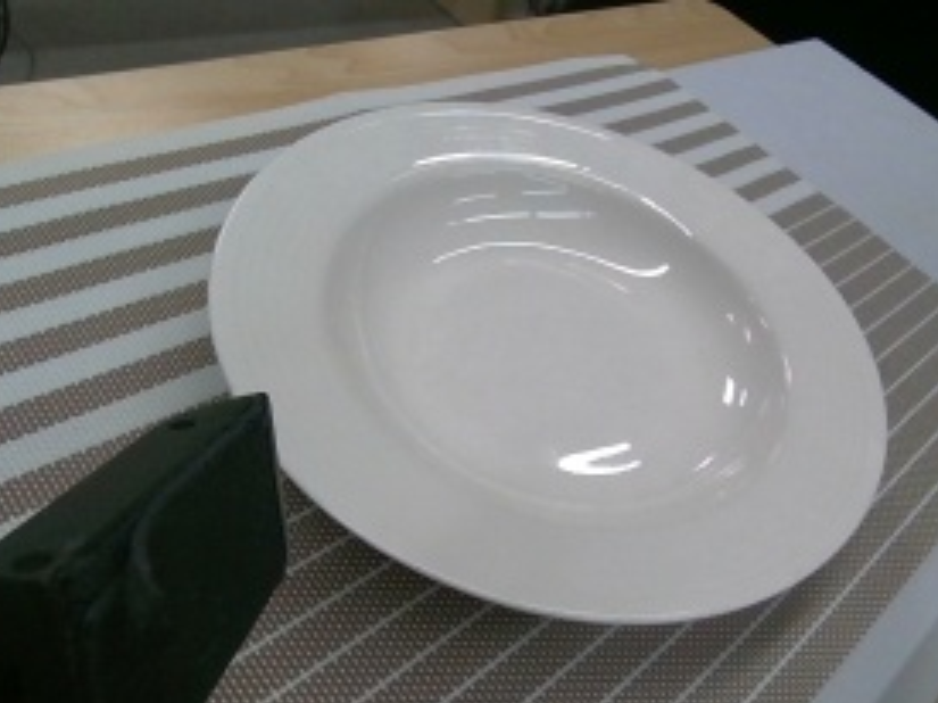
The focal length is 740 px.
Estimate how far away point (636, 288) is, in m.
0.288
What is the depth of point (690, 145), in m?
0.392
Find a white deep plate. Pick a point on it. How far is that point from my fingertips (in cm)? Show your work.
Where the fingertips would meet: pixel (628, 423), depth: about 11.2 cm
White deep plate: pixel (557, 342), depth: about 26.1 cm
Forward = object depth - fingertip depth = 26.1 - 11.2 = 14.9 cm
Right of the fingertips: about -1.2 cm
Down from the fingertips: about -2.5 cm
Total distance = sqrt(forward^2 + right^2 + down^2) = sqrt(14.9^2 + (-1.2)^2 + (-2.5)^2) = 15.2 cm
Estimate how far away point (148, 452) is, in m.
0.072
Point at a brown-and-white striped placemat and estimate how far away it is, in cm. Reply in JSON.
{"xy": [8, 342], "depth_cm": 21.0}
